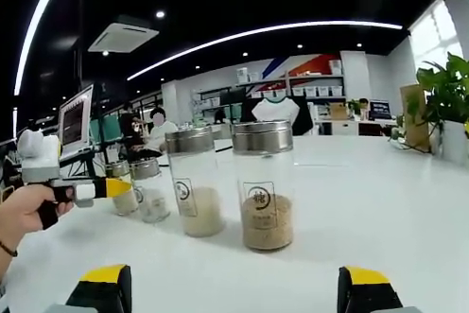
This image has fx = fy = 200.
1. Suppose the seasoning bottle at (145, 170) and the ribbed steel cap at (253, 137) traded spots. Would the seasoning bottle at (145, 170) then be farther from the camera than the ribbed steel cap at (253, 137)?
no
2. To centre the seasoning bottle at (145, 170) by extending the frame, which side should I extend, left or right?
left
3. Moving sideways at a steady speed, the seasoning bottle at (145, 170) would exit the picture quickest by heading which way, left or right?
left
